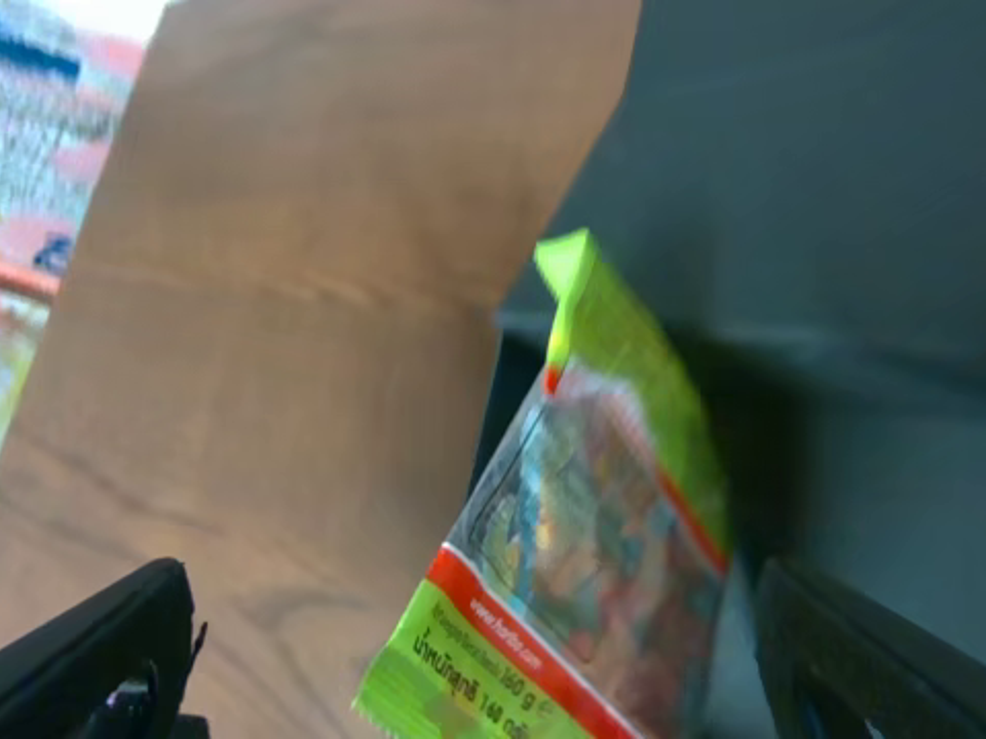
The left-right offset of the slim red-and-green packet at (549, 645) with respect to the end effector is 2.2 cm right.
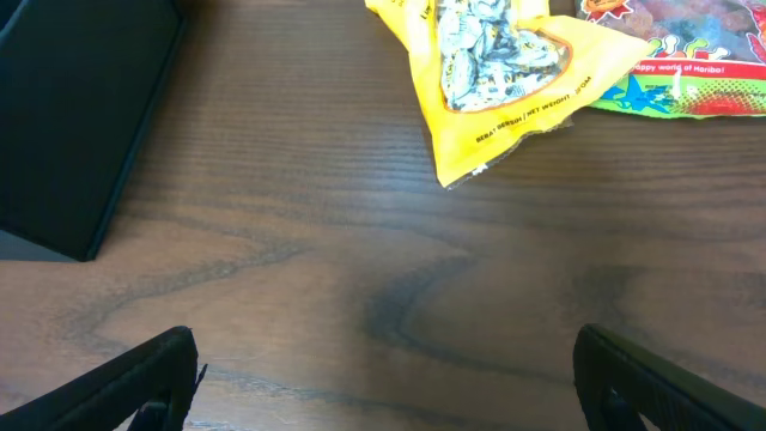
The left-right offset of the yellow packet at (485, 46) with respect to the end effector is 5.2 cm right.
